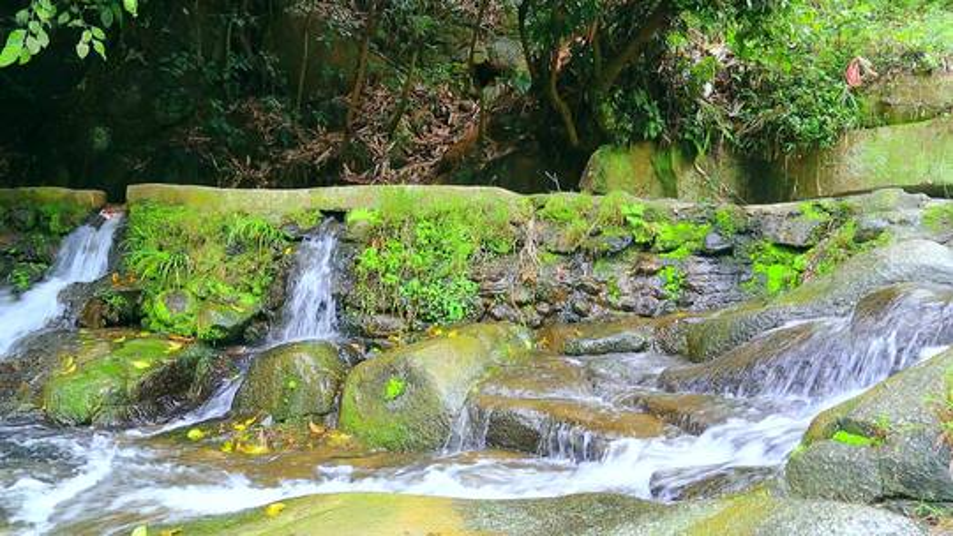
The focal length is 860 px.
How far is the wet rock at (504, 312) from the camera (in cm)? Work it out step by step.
Opposite edges: (489, 310), (518, 314)
Actual size ~ 23.4 cm
Size in pixels = sqrt((518 - 489)**2 + (314 - 310)**2) = 29 px
Depth = focal length * actual size / size in pixels = 860 * 23.4 / 29 = 693.9 cm
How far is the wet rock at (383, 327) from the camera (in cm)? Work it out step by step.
Opposite edges: (359, 325), (407, 326)
Actual size ~ 38.6 cm
Size in pixels = sqrt((407 - 359)**2 + (326 - 325)**2) = 48 px
Depth = focal length * actual size / size in pixels = 860 * 38.6 / 48 = 691.6 cm
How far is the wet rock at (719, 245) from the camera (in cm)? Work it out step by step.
Opposite edges: (703, 244), (733, 244)
Actual size ~ 24.4 cm
Size in pixels = 733 - 703 = 30 px
Depth = focal length * actual size / size in pixels = 860 * 24.4 / 30 = 699.5 cm
